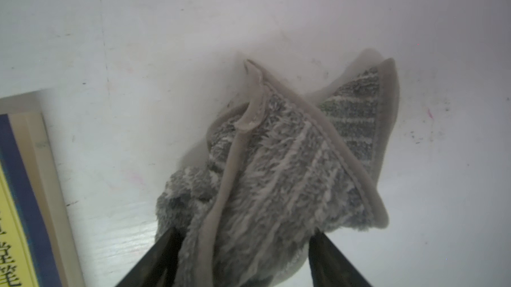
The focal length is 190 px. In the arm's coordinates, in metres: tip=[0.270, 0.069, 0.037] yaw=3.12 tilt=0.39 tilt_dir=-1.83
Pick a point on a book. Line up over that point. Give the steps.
Book: at (22, 259)
Where the gripper would land: (235, 208)
Error right in the image ≈ -0.116 m
Error up in the image ≈ -0.016 m
Image right, in the arm's axes = (cos(yaw), sin(yaw)) = (cos(3.12), sin(3.12)) = (-1.000, 0.022)
Image up, in the arm's axes = (-sin(yaw), cos(yaw)) = (-0.022, -1.000)
Move = error right * image right + error up * image up = -0.116 * (-1.000, 0.022) + (-0.016) * (-0.022, -1.000) = (0.116, 0.013) m
Goal = tip + move = (0.270, 0.069) + (0.116, 0.013) = (0.386, 0.082) m
Length of the move = sqrt(0.116^2 + 0.013^2) = 0.117 m
Already lined up (within 0.02 m)? 0.117 >= 0.02, so no
